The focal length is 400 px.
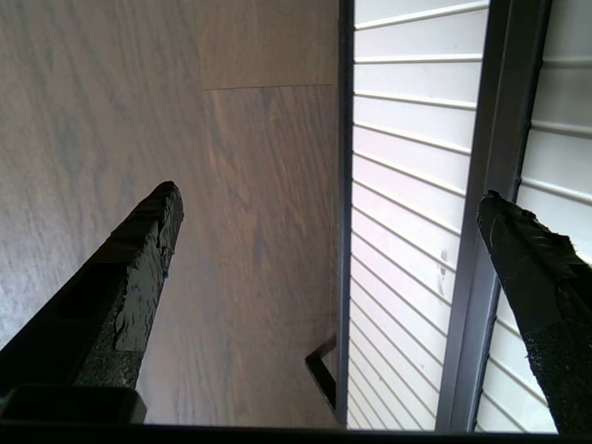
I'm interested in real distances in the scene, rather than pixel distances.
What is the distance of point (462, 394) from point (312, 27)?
329mm

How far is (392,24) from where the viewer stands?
0.724 ft

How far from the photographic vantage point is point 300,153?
0.409m

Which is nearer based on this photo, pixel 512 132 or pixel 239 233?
pixel 512 132

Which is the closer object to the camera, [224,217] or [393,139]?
[393,139]

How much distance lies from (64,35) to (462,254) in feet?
1.083

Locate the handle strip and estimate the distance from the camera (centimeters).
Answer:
[491, 123], 15.0 centimeters

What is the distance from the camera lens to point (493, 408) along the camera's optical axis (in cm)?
17.7

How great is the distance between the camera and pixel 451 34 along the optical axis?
0.575 feet

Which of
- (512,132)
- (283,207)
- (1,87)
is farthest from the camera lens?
(283,207)

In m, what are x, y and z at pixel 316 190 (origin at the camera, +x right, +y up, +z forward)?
(0.022, 0.033, 0.430)

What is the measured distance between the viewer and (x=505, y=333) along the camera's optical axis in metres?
0.163

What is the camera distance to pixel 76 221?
35.8 cm

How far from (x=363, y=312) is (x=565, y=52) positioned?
9.02 inches

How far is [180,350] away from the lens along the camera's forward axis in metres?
0.444

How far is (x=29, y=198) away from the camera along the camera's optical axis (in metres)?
0.340

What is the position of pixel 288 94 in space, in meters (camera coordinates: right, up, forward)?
(-0.007, 0.123, 0.385)

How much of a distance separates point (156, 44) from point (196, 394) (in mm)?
382
